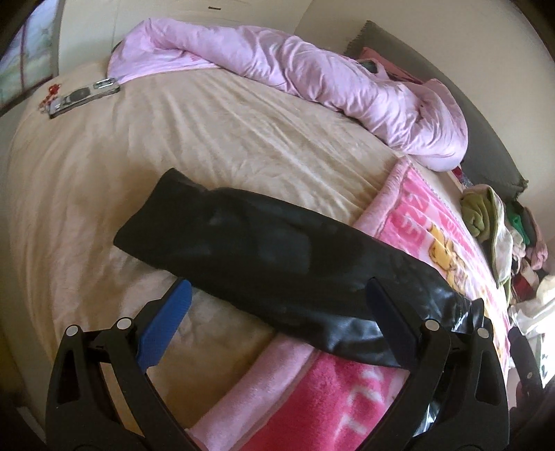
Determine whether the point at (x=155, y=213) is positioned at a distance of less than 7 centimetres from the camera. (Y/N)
N.
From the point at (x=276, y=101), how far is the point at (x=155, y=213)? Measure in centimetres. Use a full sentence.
Taking depth into account, the point at (x=276, y=101) and the point at (x=155, y=213) are 41.7 centimetres apart.
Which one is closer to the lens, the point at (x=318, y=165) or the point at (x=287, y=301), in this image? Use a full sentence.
Comparing the point at (x=318, y=165) and the point at (x=287, y=301), the smaller distance from the camera belongs to the point at (x=287, y=301).
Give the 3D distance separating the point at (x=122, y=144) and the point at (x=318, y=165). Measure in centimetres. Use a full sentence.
In the real scene, the point at (x=122, y=144) and the point at (x=318, y=165) are separated by 30.5 centimetres, point to point.
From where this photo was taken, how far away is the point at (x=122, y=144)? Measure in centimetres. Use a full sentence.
The depth of the point at (x=122, y=144) is 21.2 centimetres.
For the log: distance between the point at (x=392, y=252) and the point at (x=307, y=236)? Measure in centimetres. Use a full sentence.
Taking depth into account, the point at (x=392, y=252) and the point at (x=307, y=236) are 13.2 centimetres apart.
